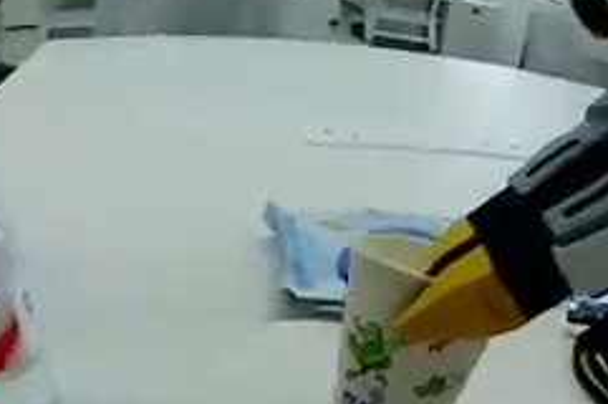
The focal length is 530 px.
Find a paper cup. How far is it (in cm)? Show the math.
Position in the image: (397, 390)
Edges: (342, 334), (480, 354)
Size in pixels = sqrt((480 - 342)^2 + (354 - 334)^2) = 139 px
Actual size ≈ 5.6 cm
Depth = focal length * actual size / size in pixels = 530 * 5.6 / 139 = 21.4 cm
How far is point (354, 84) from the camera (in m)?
0.82
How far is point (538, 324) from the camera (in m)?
0.38
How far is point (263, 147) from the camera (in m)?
0.56
